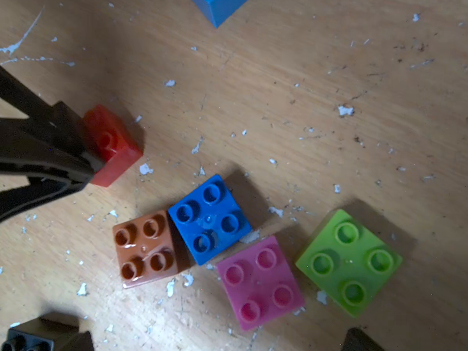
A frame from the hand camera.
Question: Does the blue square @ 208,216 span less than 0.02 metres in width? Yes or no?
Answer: no

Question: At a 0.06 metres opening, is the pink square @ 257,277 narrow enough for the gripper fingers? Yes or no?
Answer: yes

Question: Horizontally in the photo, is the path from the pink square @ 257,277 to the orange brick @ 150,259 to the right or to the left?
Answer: left

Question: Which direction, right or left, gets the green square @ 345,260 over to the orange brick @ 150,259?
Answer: left

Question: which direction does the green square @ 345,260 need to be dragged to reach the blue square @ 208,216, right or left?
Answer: left

